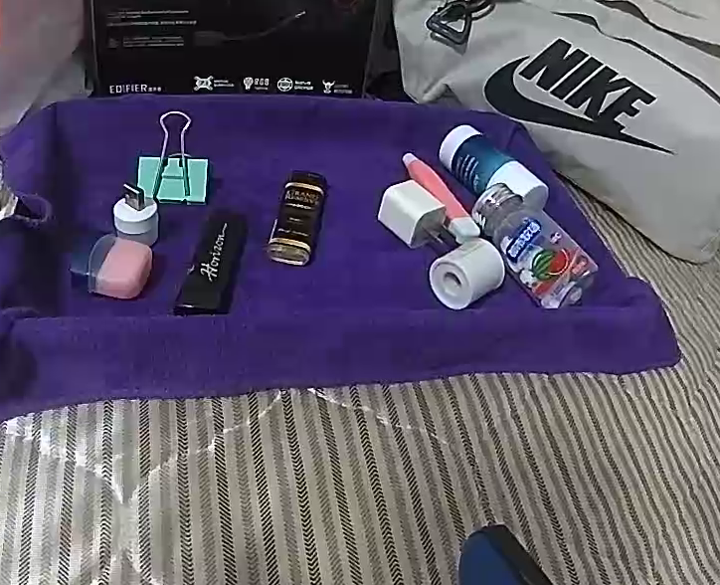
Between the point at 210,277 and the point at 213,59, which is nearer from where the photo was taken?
the point at 210,277

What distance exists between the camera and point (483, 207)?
359 mm

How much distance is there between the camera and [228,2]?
400mm

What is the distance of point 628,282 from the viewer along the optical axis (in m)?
0.33

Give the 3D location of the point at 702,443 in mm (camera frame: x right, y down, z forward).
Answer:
(202, 77, 304)

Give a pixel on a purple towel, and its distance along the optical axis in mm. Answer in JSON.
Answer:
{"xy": [316, 331], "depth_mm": 253}

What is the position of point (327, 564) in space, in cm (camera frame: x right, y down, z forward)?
(-0.9, 10.2, 21.6)

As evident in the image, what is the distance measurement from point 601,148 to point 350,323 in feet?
0.88

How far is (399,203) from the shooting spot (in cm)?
34.7

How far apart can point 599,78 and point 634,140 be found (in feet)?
0.16

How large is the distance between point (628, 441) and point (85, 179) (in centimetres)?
34.4

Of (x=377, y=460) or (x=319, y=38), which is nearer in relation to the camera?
(x=377, y=460)

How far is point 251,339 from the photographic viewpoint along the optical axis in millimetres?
247

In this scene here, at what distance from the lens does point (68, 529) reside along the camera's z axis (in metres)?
0.20

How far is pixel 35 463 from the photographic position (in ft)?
0.71

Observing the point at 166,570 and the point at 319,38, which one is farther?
the point at 319,38

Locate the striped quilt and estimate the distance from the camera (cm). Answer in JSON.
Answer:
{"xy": [217, 510], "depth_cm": 22.2}

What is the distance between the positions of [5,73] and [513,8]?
36.4 centimetres

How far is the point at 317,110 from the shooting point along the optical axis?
1.331ft
